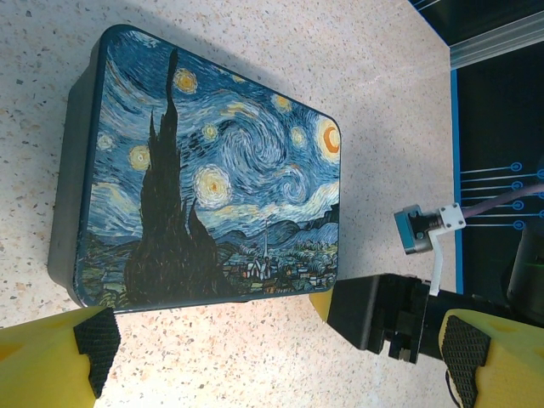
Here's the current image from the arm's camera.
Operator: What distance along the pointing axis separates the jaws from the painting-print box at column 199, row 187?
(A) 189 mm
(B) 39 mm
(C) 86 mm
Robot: (C) 86 mm
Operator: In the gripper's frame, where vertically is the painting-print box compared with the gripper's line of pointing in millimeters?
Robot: Up by 3 mm.
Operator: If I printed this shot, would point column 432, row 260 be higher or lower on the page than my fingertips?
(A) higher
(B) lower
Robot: (A) higher
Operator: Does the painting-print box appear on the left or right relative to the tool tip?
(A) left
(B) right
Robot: (A) left
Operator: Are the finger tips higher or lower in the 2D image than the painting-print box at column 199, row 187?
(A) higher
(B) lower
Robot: (B) lower
